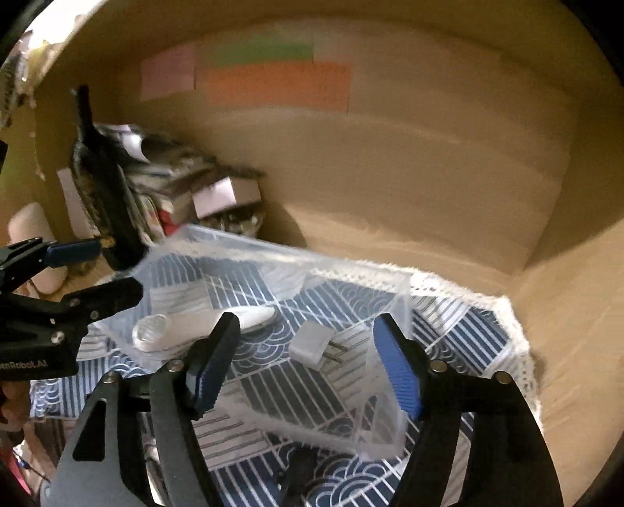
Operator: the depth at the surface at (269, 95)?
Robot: 25.9 centimetres
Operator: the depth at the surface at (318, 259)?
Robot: 29.3 centimetres
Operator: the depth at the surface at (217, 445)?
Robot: 14.5 centimetres
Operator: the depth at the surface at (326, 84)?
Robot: 23.2 centimetres
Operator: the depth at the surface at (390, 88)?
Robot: 21.0 centimetres
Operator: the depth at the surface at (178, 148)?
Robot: 31.5 centimetres
